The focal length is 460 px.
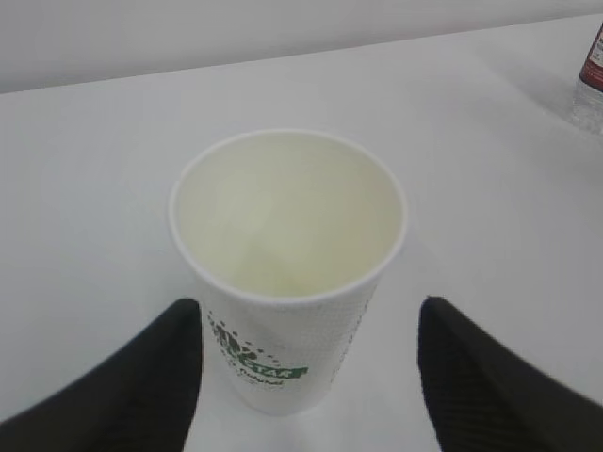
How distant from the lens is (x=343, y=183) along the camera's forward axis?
7.89 inches

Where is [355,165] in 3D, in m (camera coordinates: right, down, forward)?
(0.023, -0.019, 0.193)

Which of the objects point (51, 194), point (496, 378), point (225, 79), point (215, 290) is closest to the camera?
point (496, 378)

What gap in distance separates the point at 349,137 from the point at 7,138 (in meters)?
0.273

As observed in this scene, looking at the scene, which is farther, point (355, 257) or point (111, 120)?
point (111, 120)

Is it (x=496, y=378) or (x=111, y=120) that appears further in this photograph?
(x=111, y=120)

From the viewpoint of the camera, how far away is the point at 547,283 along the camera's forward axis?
28.9 cm

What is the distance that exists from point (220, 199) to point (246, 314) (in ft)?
0.205

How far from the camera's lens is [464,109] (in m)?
0.433

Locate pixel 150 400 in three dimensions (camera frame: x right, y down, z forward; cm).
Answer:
(-2.7, 3.4, 8.4)

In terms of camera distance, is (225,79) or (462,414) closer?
(462,414)

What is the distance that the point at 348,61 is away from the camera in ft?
1.615

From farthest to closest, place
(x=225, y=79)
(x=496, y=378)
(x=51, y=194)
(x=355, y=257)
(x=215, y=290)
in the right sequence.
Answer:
(x=225, y=79), (x=51, y=194), (x=355, y=257), (x=215, y=290), (x=496, y=378)

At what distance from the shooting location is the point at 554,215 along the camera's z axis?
33.4 centimetres

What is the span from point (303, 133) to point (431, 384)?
11.9 cm

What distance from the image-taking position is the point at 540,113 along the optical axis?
1.424ft

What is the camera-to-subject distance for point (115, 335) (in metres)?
0.250

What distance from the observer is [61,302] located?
0.263 metres

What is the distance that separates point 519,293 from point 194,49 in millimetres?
375

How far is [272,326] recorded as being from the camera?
0.150m

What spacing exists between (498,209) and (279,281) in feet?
0.580

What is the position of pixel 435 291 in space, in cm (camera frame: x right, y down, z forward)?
(8.1, 4.9, 28.0)

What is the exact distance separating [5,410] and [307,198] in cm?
17.3
